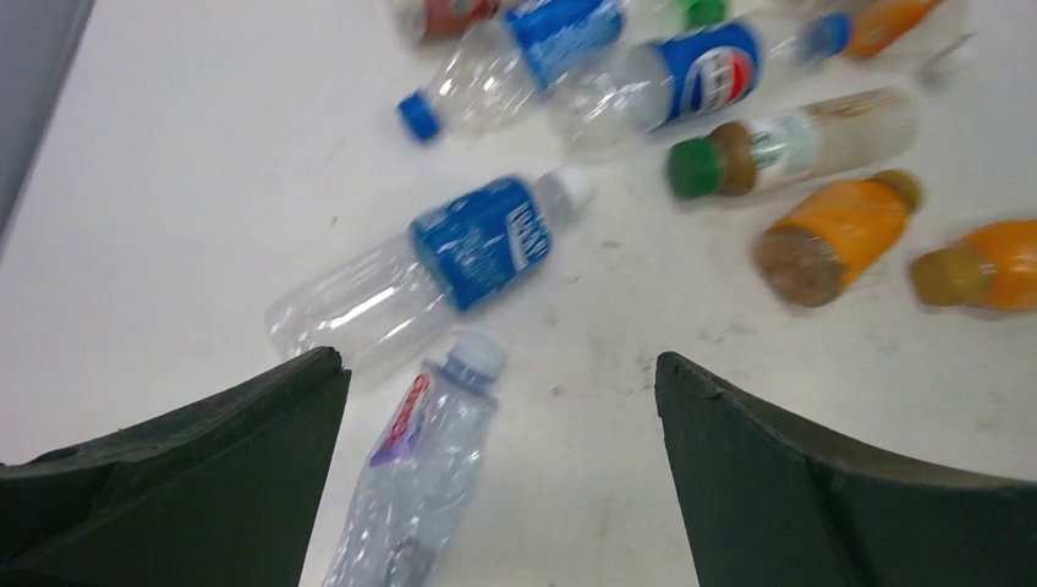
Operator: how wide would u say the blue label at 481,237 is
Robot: The blue label at 481,237: about 2.9in.
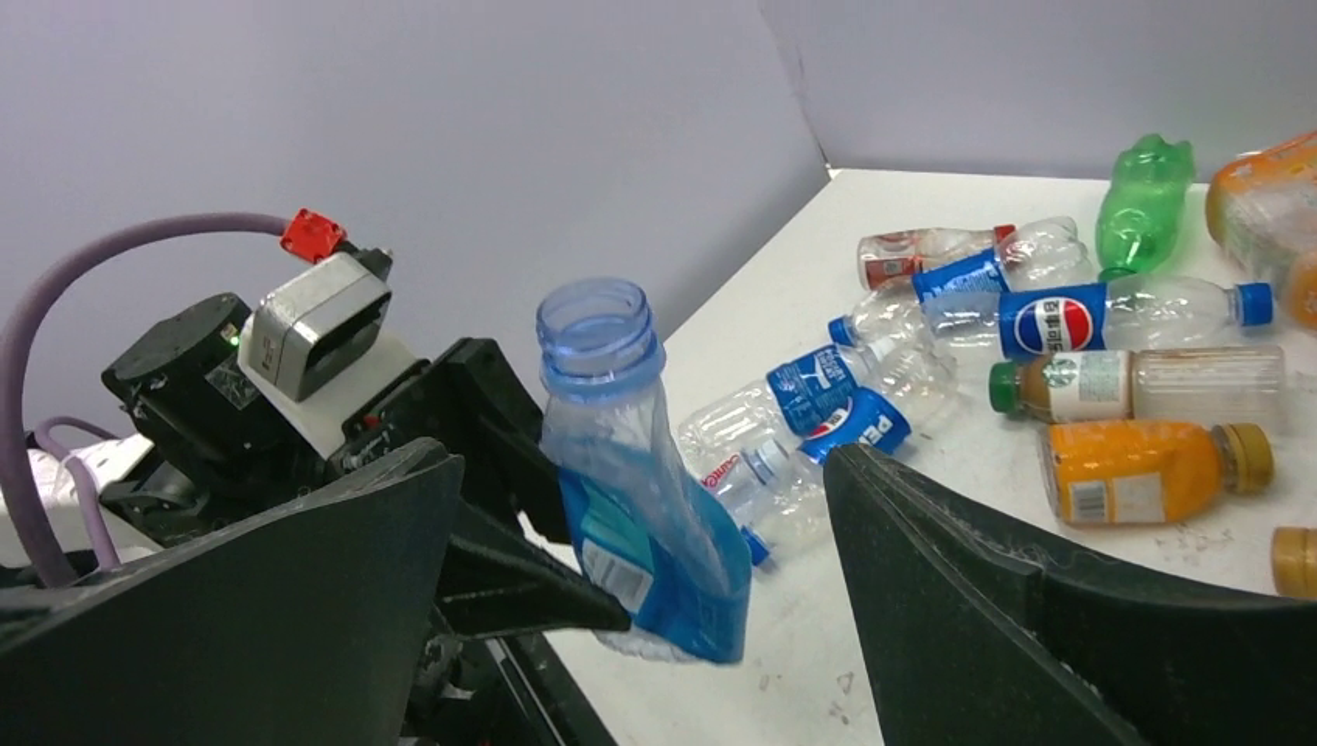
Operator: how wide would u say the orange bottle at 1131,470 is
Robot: The orange bottle at 1131,470: about 2.5in.
